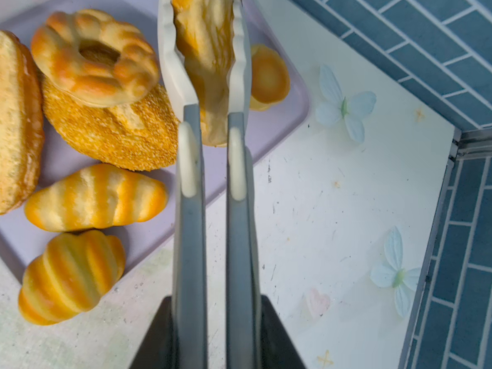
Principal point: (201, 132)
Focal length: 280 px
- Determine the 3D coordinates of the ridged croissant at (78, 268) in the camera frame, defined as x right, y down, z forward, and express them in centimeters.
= (-11.4, 9.5, 24.0)
